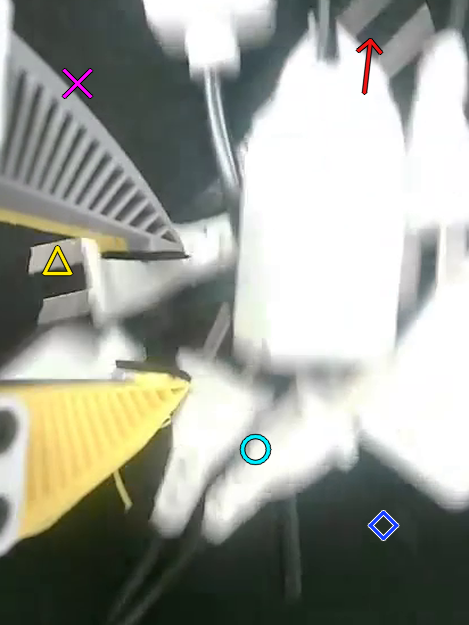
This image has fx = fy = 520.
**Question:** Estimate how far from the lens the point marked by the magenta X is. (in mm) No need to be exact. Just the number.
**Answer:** 130

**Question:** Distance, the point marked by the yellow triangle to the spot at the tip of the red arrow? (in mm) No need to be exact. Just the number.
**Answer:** 92

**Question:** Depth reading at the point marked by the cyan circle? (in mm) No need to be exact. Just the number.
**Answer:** 123

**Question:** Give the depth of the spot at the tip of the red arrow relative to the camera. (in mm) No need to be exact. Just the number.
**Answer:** 116

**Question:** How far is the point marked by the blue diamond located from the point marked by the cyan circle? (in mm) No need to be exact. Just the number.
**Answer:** 35

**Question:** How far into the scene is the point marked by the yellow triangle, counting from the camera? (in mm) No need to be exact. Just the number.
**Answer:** 135

